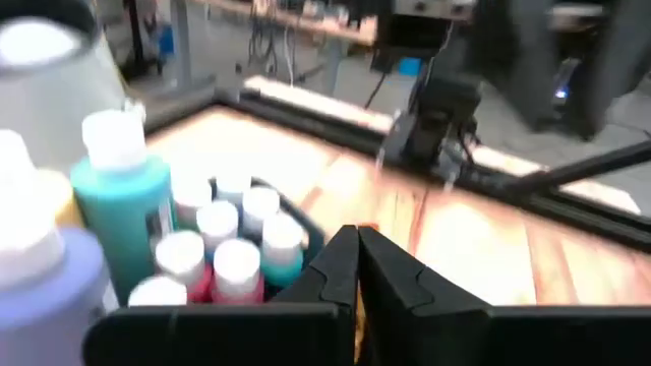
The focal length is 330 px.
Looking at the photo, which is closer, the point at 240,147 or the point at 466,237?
the point at 466,237

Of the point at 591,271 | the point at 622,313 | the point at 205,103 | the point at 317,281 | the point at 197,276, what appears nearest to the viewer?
the point at 622,313

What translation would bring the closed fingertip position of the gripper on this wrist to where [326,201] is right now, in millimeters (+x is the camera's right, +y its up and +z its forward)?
(-13, -1, 310)

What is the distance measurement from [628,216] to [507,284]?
28.1 centimetres

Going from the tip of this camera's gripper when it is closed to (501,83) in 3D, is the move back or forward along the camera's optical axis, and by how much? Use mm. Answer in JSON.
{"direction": "forward", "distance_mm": 43}

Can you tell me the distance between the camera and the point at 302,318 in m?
0.04

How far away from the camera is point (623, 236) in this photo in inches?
17.43

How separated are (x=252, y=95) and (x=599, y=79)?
0.57 metres

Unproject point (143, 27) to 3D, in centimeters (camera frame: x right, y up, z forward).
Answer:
(-149.4, 128.1, 264.2)

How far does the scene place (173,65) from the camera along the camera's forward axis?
9.604ft

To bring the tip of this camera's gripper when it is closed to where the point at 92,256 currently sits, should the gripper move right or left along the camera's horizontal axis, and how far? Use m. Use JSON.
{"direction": "left", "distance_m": 0.111}

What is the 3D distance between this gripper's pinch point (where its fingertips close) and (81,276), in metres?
0.11

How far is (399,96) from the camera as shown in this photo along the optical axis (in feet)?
10.68

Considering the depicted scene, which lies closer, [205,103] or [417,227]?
[417,227]

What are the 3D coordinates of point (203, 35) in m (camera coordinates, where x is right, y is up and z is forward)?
(-1.483, 1.802, 3.904)

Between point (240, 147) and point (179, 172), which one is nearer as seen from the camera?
point (179, 172)

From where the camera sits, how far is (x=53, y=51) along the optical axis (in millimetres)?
233

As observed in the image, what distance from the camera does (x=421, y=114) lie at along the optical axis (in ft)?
1.55

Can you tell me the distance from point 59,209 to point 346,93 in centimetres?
309.3

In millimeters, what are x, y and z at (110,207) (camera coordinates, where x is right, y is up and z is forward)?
(-117, -12, 176)

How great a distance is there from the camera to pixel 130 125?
0.18 m

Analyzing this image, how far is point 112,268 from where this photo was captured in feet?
0.65

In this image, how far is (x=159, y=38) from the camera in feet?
9.35

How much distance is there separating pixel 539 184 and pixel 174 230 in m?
0.46

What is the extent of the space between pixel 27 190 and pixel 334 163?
379 mm

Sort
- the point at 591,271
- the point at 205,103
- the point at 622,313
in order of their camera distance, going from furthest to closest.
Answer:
1. the point at 205,103
2. the point at 591,271
3. the point at 622,313

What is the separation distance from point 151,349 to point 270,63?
3339 millimetres
